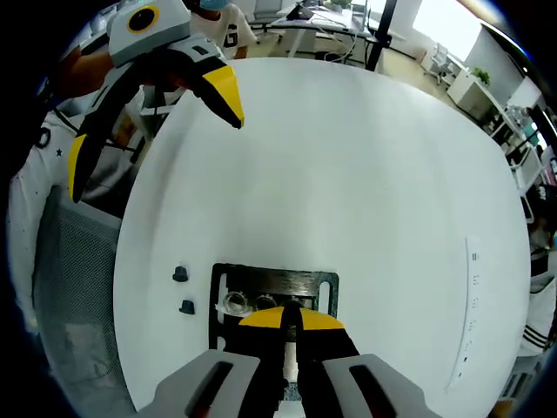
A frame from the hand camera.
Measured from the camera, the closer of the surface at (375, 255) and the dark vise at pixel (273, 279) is the dark vise at pixel (273, 279).
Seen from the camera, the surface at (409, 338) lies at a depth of 6.6 inches.
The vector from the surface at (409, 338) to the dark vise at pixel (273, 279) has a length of 8.0 inches.
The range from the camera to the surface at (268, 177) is 9.0 inches.
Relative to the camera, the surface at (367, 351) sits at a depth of 6.5 inches.
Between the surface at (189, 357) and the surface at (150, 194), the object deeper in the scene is the surface at (150, 194).
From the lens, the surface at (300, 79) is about 12.1 inches away.
